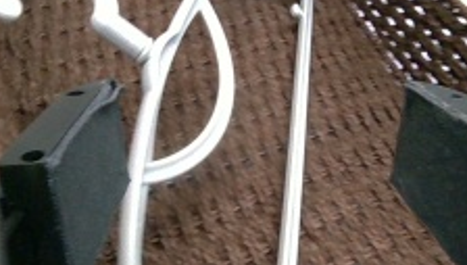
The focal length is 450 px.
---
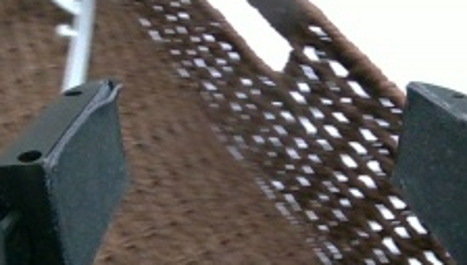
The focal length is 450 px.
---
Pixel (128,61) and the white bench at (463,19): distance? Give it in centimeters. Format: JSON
{"answer_cm": 31.9}
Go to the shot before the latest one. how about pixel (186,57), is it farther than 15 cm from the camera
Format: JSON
{"answer": true}
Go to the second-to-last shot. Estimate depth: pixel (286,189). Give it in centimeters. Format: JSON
{"answer_cm": 25.5}
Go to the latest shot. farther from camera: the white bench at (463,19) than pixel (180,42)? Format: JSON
{"answer": true}
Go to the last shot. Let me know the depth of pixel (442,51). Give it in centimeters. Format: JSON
{"answer_cm": 39.7}
